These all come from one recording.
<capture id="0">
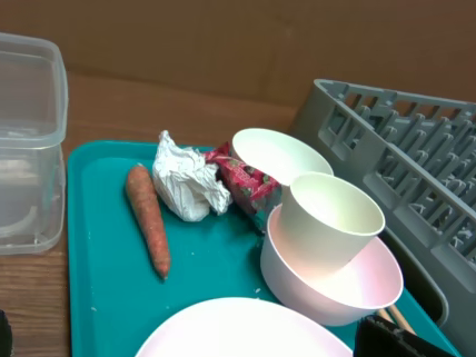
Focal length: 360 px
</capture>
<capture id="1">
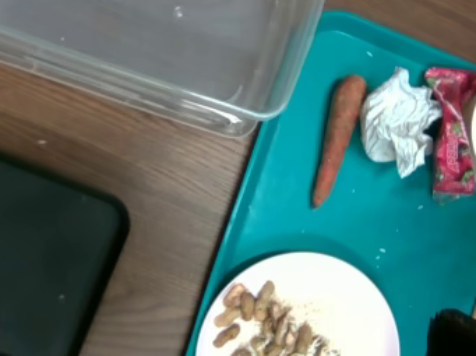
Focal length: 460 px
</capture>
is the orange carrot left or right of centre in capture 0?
Left.

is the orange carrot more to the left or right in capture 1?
Right.

